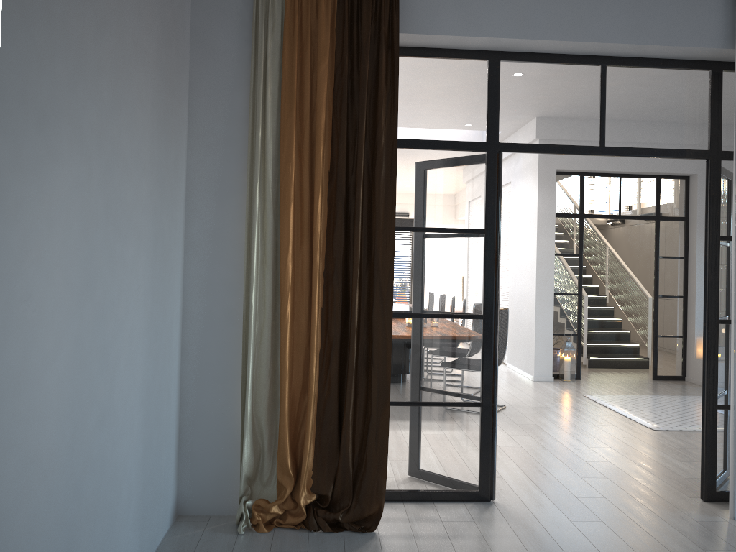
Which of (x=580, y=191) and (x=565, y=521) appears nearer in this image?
(x=565, y=521)

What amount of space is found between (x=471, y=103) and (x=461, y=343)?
4.73ft

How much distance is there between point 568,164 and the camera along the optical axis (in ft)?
26.7

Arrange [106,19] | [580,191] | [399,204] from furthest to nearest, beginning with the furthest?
[580,191] → [399,204] → [106,19]

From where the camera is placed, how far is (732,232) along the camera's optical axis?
3925 mm

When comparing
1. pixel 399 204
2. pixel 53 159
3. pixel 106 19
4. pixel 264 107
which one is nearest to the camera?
pixel 53 159

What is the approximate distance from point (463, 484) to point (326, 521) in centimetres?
91

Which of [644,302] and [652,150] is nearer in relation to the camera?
[652,150]

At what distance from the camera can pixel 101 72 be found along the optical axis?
7.17 feet

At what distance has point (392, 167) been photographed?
3425 millimetres

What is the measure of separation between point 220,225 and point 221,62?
0.90 metres

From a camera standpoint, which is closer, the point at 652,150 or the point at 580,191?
the point at 652,150

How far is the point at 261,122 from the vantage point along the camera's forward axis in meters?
3.46

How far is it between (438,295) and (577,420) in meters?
2.96

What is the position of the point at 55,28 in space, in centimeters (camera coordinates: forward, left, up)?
(181, 89, 66)

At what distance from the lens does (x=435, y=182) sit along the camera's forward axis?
3.81 metres

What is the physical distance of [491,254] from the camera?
3820 millimetres

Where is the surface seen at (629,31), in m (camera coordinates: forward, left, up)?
(3.67, -1.51, 1.31)

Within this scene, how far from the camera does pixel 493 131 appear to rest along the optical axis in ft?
12.6

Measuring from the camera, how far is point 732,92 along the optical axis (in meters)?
3.94

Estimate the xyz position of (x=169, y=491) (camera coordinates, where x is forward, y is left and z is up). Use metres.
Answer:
(3.30, 1.03, -1.20)

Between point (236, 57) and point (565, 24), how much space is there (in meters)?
1.88

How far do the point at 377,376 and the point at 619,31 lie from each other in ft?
7.89
